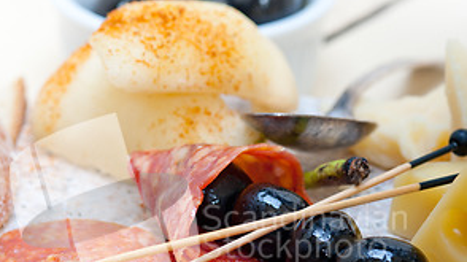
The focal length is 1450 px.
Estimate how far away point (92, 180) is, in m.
0.432
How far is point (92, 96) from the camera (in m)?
0.434
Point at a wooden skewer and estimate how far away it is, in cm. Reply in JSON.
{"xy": [270, 219], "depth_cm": 36.9}
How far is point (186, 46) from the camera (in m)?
0.421
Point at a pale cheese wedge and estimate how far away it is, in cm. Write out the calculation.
Pixel: (192, 53)
Edge pixels: (96, 32), (293, 75)
Apparent size = √((293 - 96)² + (75 - 32)²) = 202 px
Real size ≈ 5.9 cm
Distance = focal length × real size / apparent size = 1450 × 5.9 / 202 = 42.4 cm
